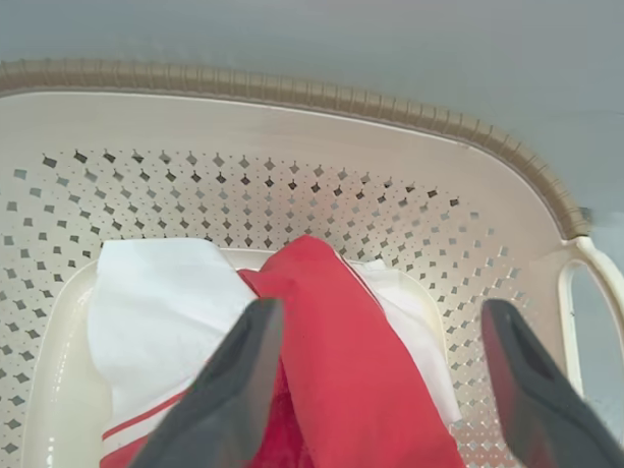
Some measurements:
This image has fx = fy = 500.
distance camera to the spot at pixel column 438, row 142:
20.0 cm
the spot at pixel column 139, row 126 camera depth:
21.5 cm
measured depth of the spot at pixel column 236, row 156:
22.7 cm
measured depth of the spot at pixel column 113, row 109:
20.7 cm
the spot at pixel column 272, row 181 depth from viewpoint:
24.0 cm
